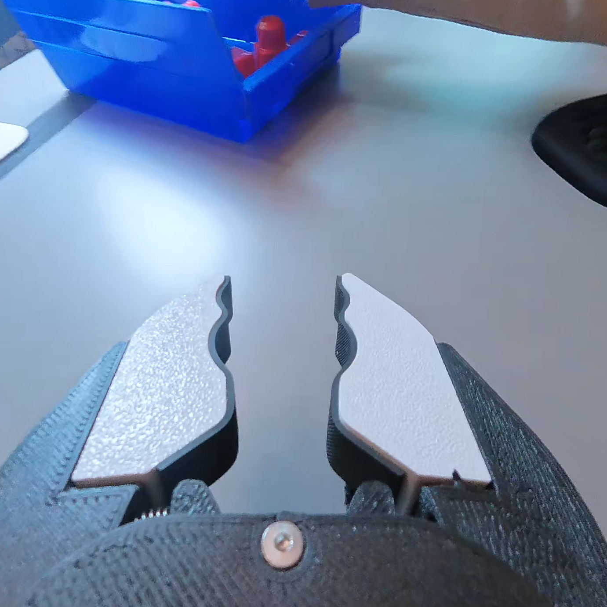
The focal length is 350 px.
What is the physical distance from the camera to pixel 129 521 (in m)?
0.06

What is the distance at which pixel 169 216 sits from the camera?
268mm

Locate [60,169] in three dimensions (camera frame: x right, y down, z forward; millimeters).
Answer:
(-222, -122, 309)

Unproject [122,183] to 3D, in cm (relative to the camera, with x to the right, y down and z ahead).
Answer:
(-15.7, -10.3, 29.4)

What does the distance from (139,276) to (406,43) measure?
1.364 ft

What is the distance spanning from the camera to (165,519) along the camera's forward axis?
5.1cm

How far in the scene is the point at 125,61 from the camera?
0.31 metres

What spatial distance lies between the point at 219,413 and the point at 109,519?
25 mm

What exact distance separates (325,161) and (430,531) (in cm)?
29.2

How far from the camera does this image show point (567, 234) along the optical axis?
24.3cm

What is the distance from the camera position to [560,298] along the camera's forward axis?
0.706 ft

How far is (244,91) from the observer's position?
27.4cm

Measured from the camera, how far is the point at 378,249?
0.24 metres

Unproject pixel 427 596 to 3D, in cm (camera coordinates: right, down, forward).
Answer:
(1.6, 3.7, 4.6)

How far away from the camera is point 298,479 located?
16.3cm
